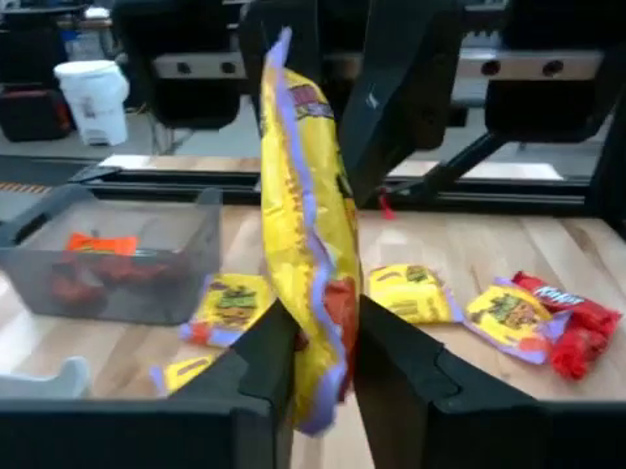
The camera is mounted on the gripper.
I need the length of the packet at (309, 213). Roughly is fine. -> 3 inches
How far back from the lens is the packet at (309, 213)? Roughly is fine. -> 3 inches
